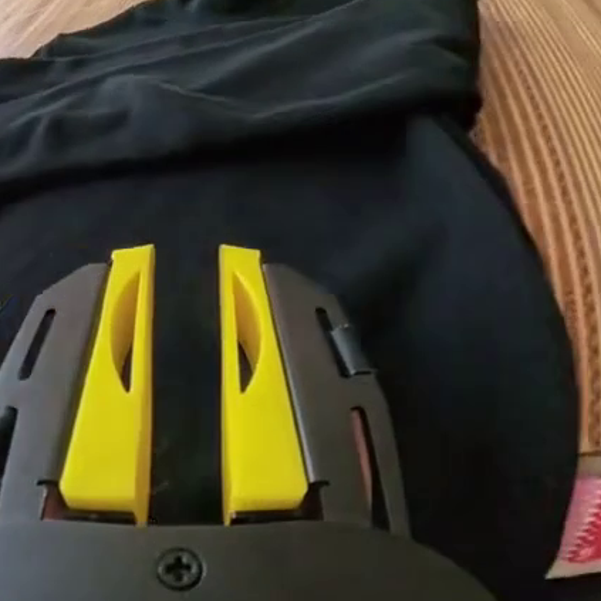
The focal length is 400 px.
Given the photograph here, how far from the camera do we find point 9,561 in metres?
0.038

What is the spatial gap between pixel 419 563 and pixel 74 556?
50mm

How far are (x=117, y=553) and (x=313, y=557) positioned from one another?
27 mm

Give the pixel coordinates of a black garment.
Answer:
[291,176]

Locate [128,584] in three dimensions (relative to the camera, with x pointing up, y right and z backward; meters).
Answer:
(-0.039, -0.020, -0.043)

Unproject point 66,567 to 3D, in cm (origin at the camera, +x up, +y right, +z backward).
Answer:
(-3.8, -2.8, -4.1)

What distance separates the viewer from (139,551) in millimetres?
46

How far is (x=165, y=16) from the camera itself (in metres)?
0.385

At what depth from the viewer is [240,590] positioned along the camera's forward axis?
0.152 ft

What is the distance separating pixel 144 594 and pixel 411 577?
0.038m

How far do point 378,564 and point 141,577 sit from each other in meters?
0.033

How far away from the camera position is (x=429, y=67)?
0.252m

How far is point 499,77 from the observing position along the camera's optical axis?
1.095ft

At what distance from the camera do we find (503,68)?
339mm

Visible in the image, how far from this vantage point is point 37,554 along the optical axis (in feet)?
0.134
